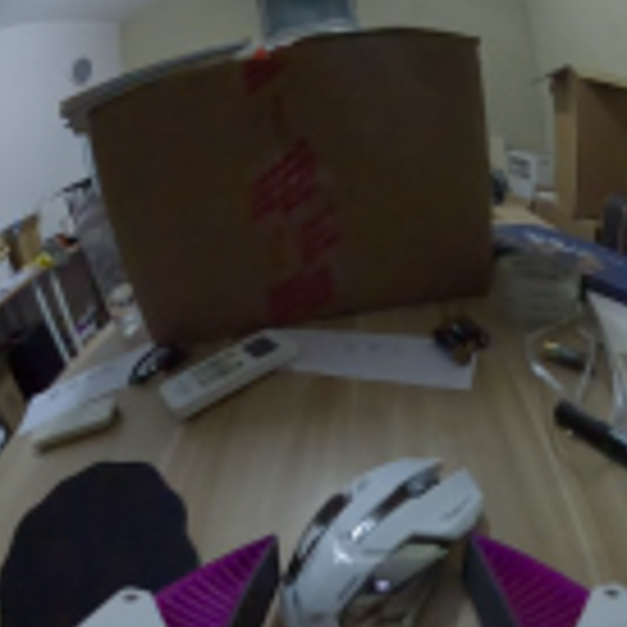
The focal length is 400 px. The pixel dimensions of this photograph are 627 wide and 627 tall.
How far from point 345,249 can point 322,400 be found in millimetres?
171

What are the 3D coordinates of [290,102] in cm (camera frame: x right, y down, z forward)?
(-2.8, -20.7, 35.0)

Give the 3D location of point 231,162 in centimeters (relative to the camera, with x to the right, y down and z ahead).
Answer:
(-8.4, -15.3, 37.6)

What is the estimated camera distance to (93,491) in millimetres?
269

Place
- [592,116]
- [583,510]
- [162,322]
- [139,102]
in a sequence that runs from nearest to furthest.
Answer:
[583,510] < [139,102] < [162,322] < [592,116]

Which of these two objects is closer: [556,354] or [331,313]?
[556,354]

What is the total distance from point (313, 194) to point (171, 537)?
0.325 metres

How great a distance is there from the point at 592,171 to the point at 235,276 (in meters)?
1.918

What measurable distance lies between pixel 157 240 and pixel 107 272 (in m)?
0.184

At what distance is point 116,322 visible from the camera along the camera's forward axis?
576 millimetres

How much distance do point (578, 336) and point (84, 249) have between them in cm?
64.0

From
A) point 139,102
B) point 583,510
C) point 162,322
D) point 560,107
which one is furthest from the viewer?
point 560,107

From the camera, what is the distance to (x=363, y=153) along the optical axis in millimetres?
373

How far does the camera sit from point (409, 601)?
0.430 ft

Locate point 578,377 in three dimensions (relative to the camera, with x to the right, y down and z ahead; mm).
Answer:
(221, 45, 279)

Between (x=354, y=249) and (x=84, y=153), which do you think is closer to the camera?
(x=354, y=249)

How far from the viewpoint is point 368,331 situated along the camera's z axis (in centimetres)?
41.4

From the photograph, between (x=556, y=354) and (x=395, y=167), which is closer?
(x=556, y=354)

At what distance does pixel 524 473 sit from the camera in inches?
8.26

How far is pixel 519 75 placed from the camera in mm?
2781

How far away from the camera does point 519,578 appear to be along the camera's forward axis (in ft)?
0.306

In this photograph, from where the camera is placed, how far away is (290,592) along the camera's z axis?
13.8 cm

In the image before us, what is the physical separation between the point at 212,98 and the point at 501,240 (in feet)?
1.346
